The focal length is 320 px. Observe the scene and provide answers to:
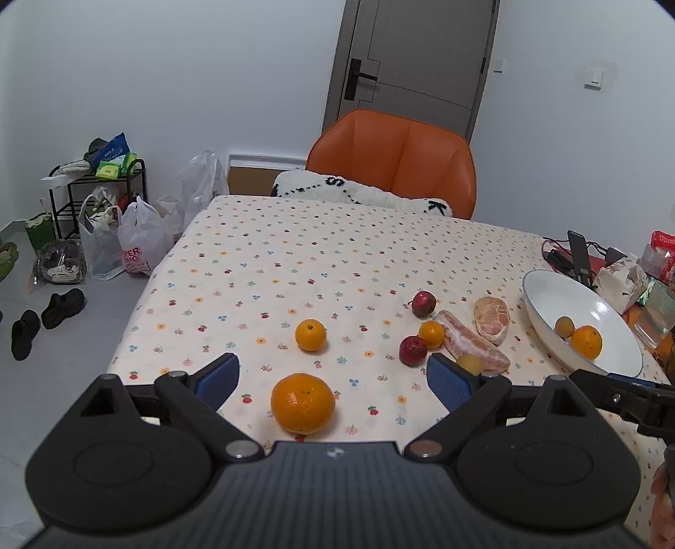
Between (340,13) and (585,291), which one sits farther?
(340,13)

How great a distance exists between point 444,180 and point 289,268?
0.63 metres

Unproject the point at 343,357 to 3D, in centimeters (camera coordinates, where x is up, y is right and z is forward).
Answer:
(-6.2, 0.7, 25.3)

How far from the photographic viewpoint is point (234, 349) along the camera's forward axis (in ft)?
0.79

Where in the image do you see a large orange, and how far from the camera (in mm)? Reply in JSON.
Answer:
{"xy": [302, 403], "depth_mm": 177}

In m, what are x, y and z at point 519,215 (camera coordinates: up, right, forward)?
(0.321, 0.893, 1.306)

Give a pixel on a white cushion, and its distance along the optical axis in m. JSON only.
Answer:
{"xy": [362, 192], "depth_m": 0.802}

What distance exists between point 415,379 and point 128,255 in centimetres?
147.3

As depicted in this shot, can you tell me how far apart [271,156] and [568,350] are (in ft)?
5.51

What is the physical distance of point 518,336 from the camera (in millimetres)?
311

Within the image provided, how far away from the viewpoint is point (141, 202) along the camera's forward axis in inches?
47.57

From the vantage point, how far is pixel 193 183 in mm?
1411

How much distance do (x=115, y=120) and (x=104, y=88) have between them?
226 millimetres

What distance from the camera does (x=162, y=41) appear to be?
1116 millimetres

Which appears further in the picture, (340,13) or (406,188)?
(340,13)

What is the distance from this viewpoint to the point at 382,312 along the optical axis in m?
0.31

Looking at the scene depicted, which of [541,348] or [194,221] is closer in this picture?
[541,348]

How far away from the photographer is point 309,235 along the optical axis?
422 millimetres

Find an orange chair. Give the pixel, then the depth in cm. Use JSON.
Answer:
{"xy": [392, 160], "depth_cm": 86.4}

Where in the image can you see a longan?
(471, 363)

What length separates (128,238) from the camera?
3.981ft
